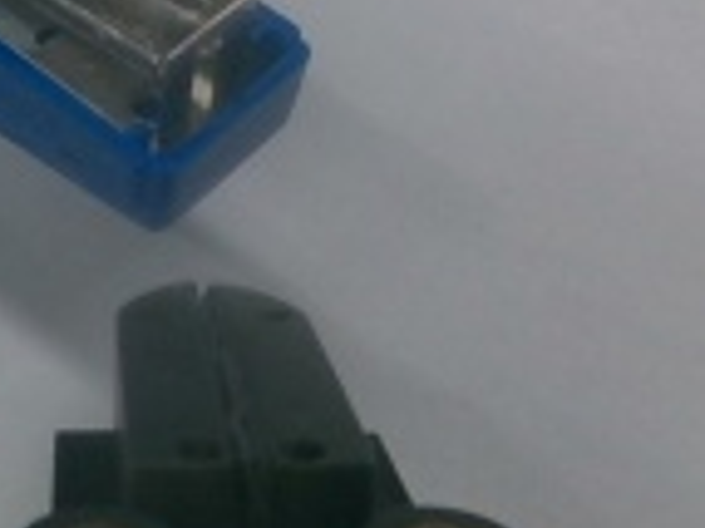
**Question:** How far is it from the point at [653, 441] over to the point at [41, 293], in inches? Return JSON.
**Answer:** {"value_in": 2.9}

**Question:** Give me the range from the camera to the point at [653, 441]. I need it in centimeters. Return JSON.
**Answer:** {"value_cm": 13.7}

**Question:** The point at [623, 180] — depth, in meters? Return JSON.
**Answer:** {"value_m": 0.158}

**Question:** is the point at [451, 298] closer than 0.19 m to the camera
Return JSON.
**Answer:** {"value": true}

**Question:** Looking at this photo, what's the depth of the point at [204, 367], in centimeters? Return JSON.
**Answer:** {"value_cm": 8.9}

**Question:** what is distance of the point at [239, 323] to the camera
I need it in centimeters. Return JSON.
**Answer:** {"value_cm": 9.7}

